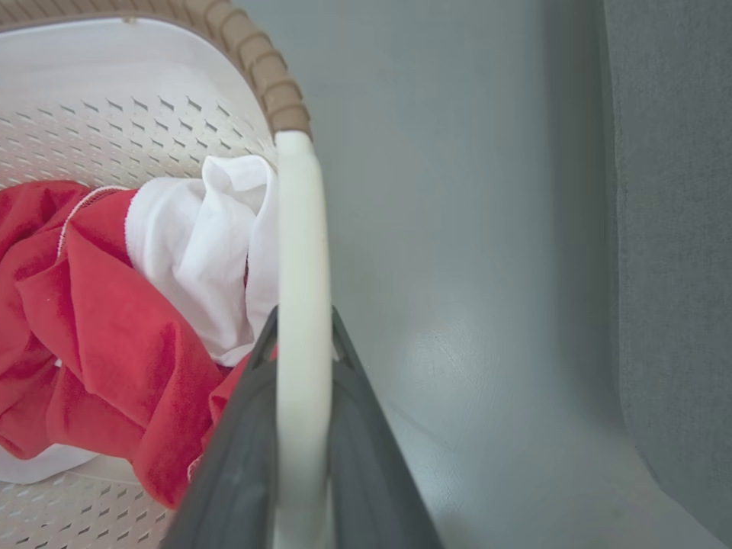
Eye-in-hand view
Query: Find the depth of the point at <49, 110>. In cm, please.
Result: 13.9cm
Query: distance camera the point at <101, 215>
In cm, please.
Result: 16.1cm
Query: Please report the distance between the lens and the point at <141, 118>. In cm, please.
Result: 14.7cm
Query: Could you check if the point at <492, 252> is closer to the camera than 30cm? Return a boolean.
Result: True
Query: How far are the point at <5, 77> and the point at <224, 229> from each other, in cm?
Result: 9.6cm
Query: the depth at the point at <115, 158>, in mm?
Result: 168mm
